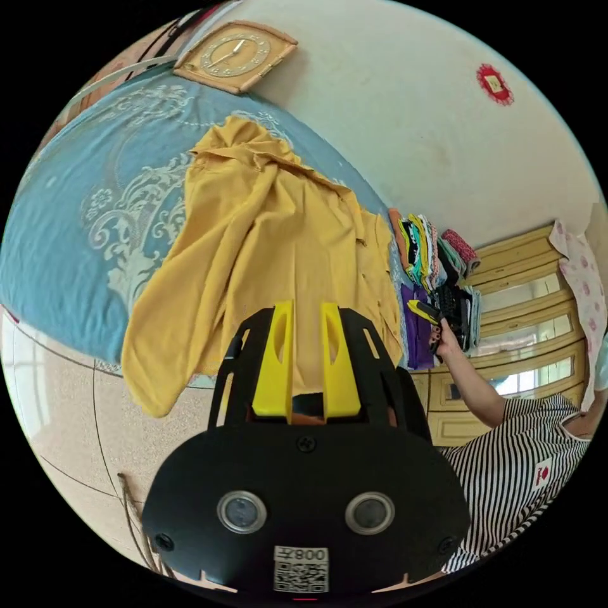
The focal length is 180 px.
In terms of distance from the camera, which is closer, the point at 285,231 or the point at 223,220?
the point at 223,220

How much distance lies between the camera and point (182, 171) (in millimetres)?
221

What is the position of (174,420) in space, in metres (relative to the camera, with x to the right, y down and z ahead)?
(-0.547, 0.456, 0.529)

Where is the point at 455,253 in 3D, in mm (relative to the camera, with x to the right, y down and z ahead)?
(1099, -417, 1006)

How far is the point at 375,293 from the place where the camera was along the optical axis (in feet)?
1.730

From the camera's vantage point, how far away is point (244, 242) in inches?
9.66

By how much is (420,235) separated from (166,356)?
1.121 metres

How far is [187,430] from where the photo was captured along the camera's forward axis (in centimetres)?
54.9

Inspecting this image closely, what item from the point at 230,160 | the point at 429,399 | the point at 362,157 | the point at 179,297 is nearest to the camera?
the point at 179,297

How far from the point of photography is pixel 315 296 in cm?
34.8

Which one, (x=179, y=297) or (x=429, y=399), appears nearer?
(x=179, y=297)

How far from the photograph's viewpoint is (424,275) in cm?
78.9

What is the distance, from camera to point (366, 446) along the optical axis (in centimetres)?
4.6

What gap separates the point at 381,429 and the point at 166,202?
1.177 ft

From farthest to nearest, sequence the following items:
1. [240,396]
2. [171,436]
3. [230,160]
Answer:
[171,436]
[230,160]
[240,396]

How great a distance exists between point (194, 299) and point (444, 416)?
6.378 feet

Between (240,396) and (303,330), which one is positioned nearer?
(240,396)

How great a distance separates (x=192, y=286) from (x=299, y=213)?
0.885 ft

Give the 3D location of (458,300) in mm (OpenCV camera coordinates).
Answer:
(984, -59, 912)

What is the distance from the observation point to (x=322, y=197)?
45.8cm

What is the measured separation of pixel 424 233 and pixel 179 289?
1.090 metres

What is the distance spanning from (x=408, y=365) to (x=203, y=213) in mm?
825

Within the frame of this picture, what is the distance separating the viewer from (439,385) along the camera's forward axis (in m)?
1.294
